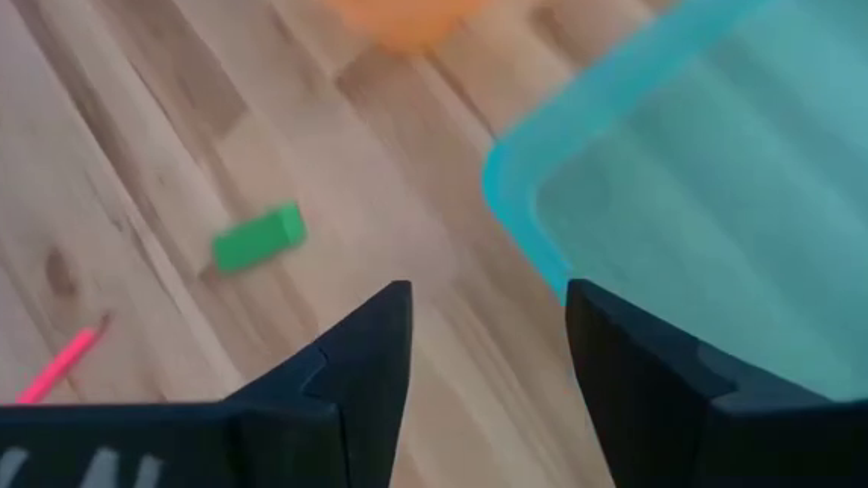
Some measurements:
Suppose the green eraser seen at <268, 235> got nudged directly away from the pink pencil seen at <84, 341>. Would it move to the right or left in the image? Return JSON.
Answer:
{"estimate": "right"}
If I drag the green eraser seen at <268, 235> straight away from the pink pencil seen at <84, 341>, which way does it move in the image, right or left? Return JSON.
Answer:
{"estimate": "right"}
If the picture were mirrored top-to-bottom, would the pink pencil seen at <84, 341> then sit nearer the top edge than the green eraser seen at <268, 235>? Return JSON.
Answer:
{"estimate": "yes"}
Which image direction, left or right, takes a centred tool toward the mint green bin seen at <706, 184>? Return JSON.
Answer:
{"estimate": "right"}
To keep the part of the mint green bin seen at <706, 184> in the shot while discarding one half, right or left, which half goes? Return JSON.
Answer:
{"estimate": "left"}
